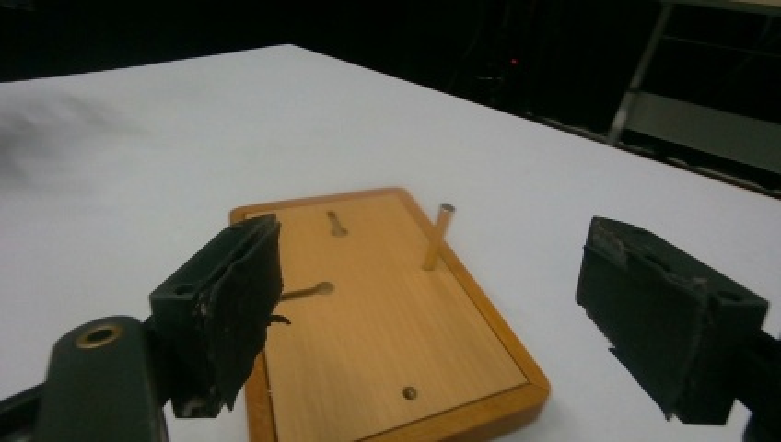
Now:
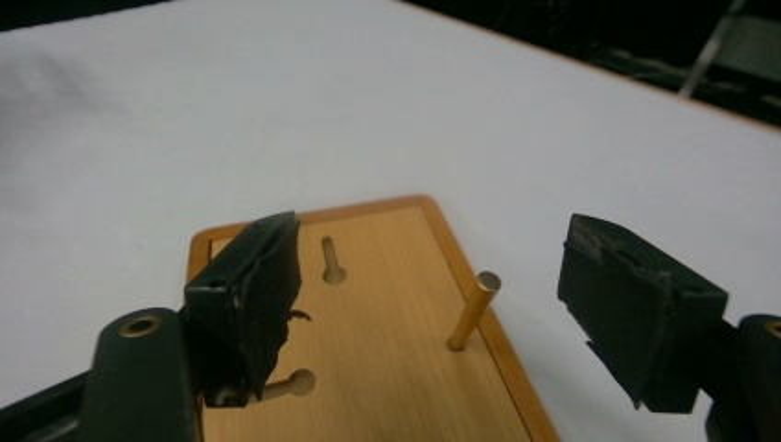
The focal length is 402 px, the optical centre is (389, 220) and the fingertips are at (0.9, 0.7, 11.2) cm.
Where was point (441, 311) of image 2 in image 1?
[416, 250]
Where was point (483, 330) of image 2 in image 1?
[445, 259]
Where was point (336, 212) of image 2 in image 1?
[334, 197]
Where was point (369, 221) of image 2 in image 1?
[360, 202]
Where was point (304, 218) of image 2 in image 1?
[312, 200]
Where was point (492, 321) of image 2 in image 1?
[450, 253]
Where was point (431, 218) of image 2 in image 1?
[405, 200]
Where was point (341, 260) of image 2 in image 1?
[343, 224]
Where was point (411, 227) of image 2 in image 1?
[391, 206]
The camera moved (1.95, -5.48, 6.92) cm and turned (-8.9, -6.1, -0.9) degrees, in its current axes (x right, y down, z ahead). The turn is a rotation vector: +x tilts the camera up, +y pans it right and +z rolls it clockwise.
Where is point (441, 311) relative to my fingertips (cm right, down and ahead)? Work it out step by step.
Match in image 1: (416, 250)
Lens distortion: small
Corrected for the turn = (416, 250) rotated by (8.9, 6.1, 0.9) degrees = (460, 188)
Parallax in y = 188 − 311 = -123 px
Pixels from centre = 188 − 220 = -32 px
Depth = (focal length × move down − pixels from centre × move ahead) ÷ parallax = (402 × (-5.48) − (-32) × 6.92) ÷ (-123) = (-2202.96 − (-221.44)) ÷ (-123) = -1981.52 ÷ (-123) = 16.1 cm
Right of the camera = (x − centre x) × depth ÷ focal length = (441 − 389) × 16.1 ÷ 402 = 2.1 cm
Down from the camera = (y − centre y) × depth ÷ focal length = (311 − 220) × 16.1 ÷ 402 = 3.6 cm
From the fingertips = (right, down, depth) − fingertips = (2.1, 3.6, 16.1) − (0.9, 0.7, 11.2) = (1.2, 2.9, 4.9) cm
Between the fingers? no
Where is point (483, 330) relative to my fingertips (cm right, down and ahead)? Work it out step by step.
Match in image 1: (445, 259)
Lens distortion: small
Corrected for the turn = (445, 259) rotated by (8.9, 6.1, 0.9) degrees = (489, 198)
Parallax in y = 198 − 330 = -132 px
Pixels from centre = 198 − 220 = -22 px
Depth = (focal length × move down − pixels from centre × move ahead) ÷ parallax = (402 × (-5.48) − (-22) × 6.92) ÷ (-132) = (-2202.96 − (-152.24)) ÷ (-132) = -2050.72 ÷ (-132) = 15.5 cm
Right of the camera = (x − centre x) × depth ÷ focal length = (483 − 389) × 15.5 ÷ 402 = 3.6 cm
Down from the camera = (y − centre y) × depth ÷ focal length = (330 − 220) × 15.5 ÷ 402 = 4.2 cm
From the fingertips = (right, down, depth) − fingertips = (3.6, 4.2, 15.5) − (0.9, 0.7, 11.2) = (2.7, 3.5, 4.3) cm
Between the fingers? no
